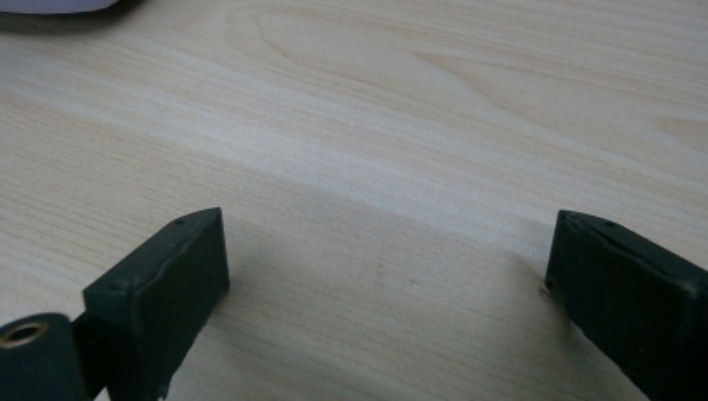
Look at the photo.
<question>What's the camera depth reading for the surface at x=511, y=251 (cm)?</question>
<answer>10.7</answer>
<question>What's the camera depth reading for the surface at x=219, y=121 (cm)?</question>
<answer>12.9</answer>
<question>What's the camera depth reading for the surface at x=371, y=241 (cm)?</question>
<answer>10.8</answer>
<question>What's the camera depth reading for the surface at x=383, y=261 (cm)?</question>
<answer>10.5</answer>
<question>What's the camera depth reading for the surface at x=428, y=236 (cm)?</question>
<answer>10.9</answer>
